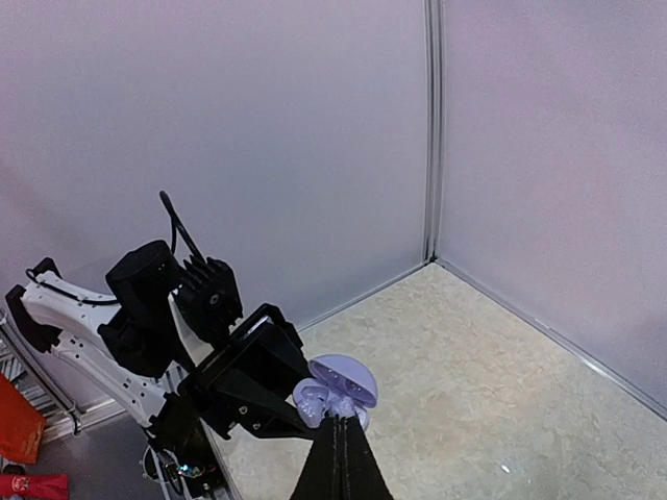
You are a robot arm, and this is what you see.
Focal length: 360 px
Work out how far the spot at pixel (244,338) is from the camera's viewpoint.
Answer: 9.8 inches
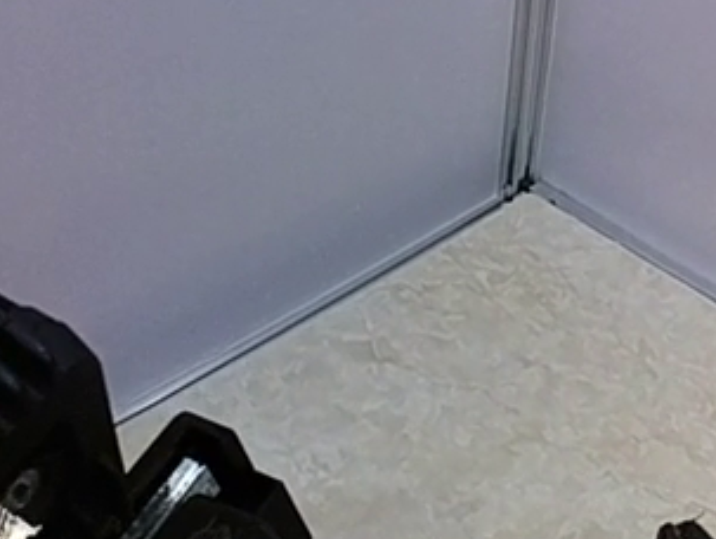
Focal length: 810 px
Work out how far the spot at pixel (246,211) is from the camera's viewpoint.
Answer: 27.7 inches
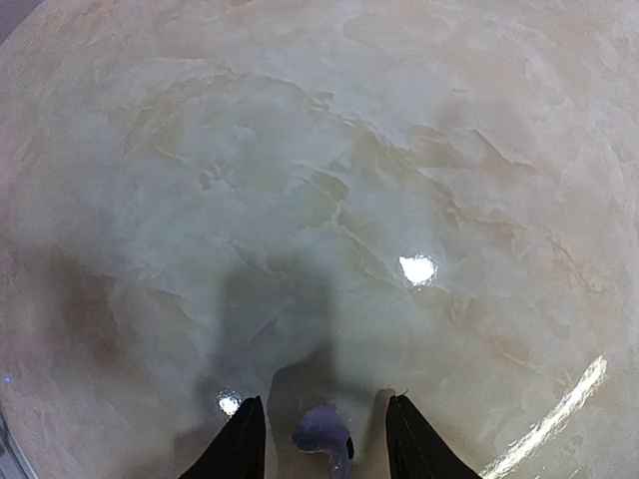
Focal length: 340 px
Work out how far the spot at pixel (155,466) is from the camera's viewpoint.
Answer: 4.0 inches
